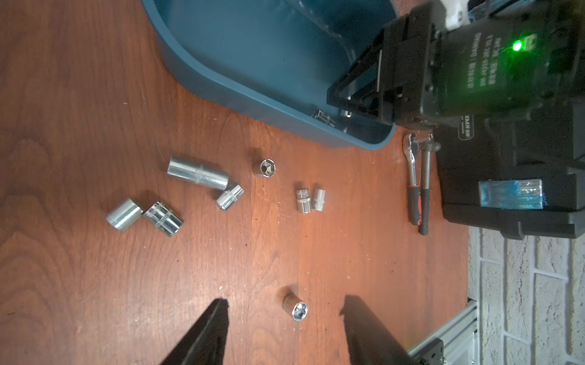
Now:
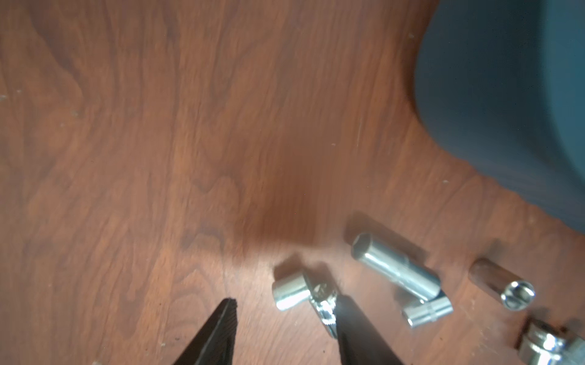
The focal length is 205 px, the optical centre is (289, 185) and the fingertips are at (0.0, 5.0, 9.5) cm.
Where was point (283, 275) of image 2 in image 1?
[114, 207]
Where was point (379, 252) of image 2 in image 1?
[177, 163]
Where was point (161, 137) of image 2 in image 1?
out of view
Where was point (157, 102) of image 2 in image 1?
out of view
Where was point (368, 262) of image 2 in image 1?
[173, 173]
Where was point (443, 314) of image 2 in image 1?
[239, 194]
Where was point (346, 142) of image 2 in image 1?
[135, 101]
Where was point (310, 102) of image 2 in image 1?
[94, 75]
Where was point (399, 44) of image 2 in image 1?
[150, 37]
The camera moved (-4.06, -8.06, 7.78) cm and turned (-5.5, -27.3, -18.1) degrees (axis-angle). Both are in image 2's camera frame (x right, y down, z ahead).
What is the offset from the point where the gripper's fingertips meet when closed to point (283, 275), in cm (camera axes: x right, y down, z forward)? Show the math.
Same point in image 1: (114, 207)
Lens distortion: small
Without the rotation = (114, 207) rotated by (5.5, 27.3, 18.1) degrees = (244, 154)
Disparity in y = 154 − 275 = -121 px
Pixels from centre = 154 − 185 = -31 px
Depth = (focal length × move down − pixels from centre × move ahead) ÷ disparity = (205 × (-8.06) − (-31) × 7.78) ÷ (-121) = (-1652.3 − (-241.18)) ÷ (-121) = -1411.12 ÷ (-121) = 11.7 cm
Right of the camera ≈ -0.3 cm
Down from the camera ≈ 4.8 cm
Offset = (right, down, depth) − fingertips = (-0.3, 4.8, 11.7) − (0.0, 5.0, 9.5) = (-0.3, -0.2, 2.2) cm
If I closed now, would that point be between the fingertips? no
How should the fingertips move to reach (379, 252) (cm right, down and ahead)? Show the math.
Same point in image 1: (177, 163)
Lens distortion: small
Without the rotation = (177, 163) rotated by (5.5, 27.3, 18.1) degrees = (296, 130)
Disparity in y = 130 − 252 = -122 px
Pixels from centre = 130 − 185 = -55 px
Depth = (focal length × move down − pixels from centre × move ahead) ÷ disparity = (205 × (-8.06) − (-55) × 7.78) ÷ (-122) = (-1652.3 − (-427.9)) ÷ (-122) = -1224.4 ÷ (-122) = 10.0 cm
Right of the camera ≈ 4.4 cm
Down from the camera ≈ 3.1 cm
Offset = (right, down, depth) − fingertips = (4.4, 3.1, 10.0) − (0.0, 5.0, 9.5) = (4.4, -1.9, 0.5) cm
If I closed now, would that point be between the fingertips? maybe
